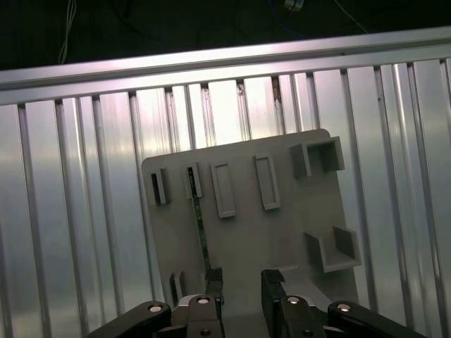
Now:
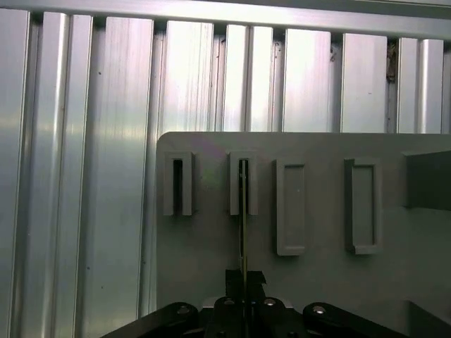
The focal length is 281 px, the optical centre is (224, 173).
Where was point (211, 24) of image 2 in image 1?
[162, 88]
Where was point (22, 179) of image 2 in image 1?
[66, 198]
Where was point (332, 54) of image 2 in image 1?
[241, 91]
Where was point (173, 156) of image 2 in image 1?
[150, 172]
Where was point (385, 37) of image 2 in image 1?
[269, 77]
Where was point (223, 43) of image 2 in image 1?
[172, 96]
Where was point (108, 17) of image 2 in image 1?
[100, 95]
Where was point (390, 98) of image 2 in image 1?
[278, 113]
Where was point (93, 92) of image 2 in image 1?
[99, 140]
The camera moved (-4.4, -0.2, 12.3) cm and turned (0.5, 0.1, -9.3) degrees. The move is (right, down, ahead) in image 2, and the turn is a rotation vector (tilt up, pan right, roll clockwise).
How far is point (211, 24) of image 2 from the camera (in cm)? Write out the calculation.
In image 1: (162, 88)
Lens distortion: small
With the camera's turn undone = (162, 88) rotated by (-0.5, -0.1, 9.3) degrees = (176, 82)
Disparity in y = 82 − 24 = 58 px
Pixels from centre = 82 − 173 = -91 px
Depth = (focal length × move down − pixels from centre × move ahead) / disparity = (281 × (-0.2) − (-91) × 12.3) / 58 = (-56.2 − (-1119.3)) / 58 = 1063.1 / 58 = 18.3 cm
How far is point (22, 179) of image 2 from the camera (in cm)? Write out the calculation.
In image 1: (66, 198)
Lens distortion: small
With the camera's turn undone = (66, 198) rotated by (-0.5, -0.1, 9.3) degrees = (63, 175)
Disparity in x = 63 − 22 = 41 px
Pixels from centre = 63 − 224 = -161 px
Depth = (focal length × move right − pixels from centre × move ahead) / disparity = (281 × (-4.4) − (-161) × 12.3) / 41 = (-1236.4 − (-1980.3)) / 41 = 743.9 / 41 = 18.1 cm
